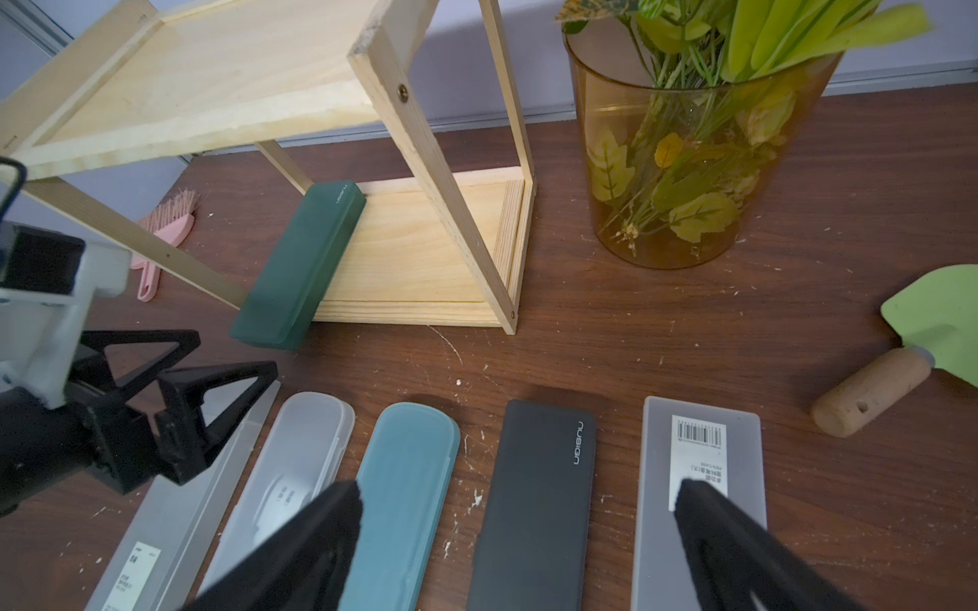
If I drew a straight line from the teal case at pixel (x=273, y=321) to the wooden handle at pixel (x=891, y=376), how long would it be? Round it.
Answer: 51 centimeters
Please, the length of the teal case at pixel (x=273, y=321)? Round it.
Answer: 21 centimeters
Which object, the teal case at pixel (x=273, y=321) or the wooden handle at pixel (x=891, y=376), has more distance to the camera?
Answer: the teal case
